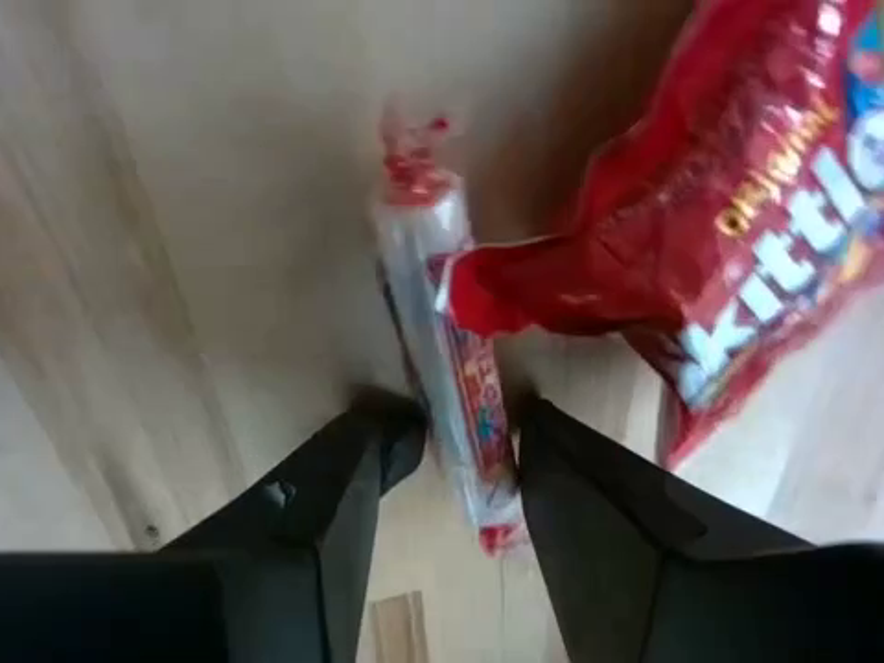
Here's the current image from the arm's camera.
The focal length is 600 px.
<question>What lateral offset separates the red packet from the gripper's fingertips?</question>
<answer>2.8 centimeters right</answer>
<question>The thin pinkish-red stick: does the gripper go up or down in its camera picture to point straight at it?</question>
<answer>Up</answer>
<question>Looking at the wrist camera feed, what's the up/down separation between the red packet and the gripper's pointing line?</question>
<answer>4.1 centimeters up</answer>
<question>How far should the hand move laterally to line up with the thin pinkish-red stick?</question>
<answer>0.3 centimeters left</answer>
